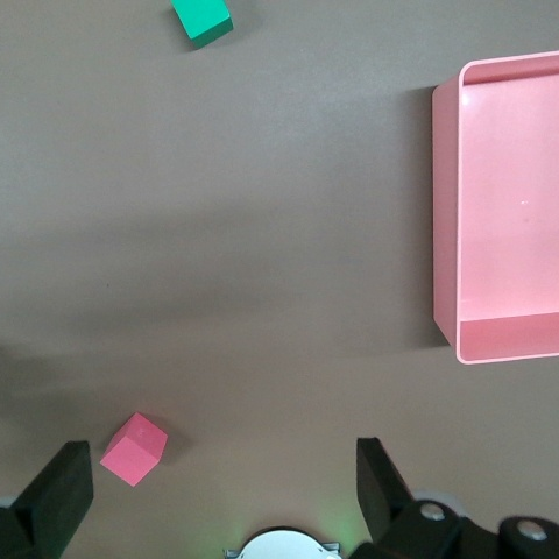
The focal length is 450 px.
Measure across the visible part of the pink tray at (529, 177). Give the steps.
Real size ≈ 32.6 cm
Opposite edges: (528, 56), (528, 356)
Apparent size = 356 - 56 = 300 px
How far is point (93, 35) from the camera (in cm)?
52.2
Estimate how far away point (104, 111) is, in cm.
54.5
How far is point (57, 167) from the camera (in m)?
0.565
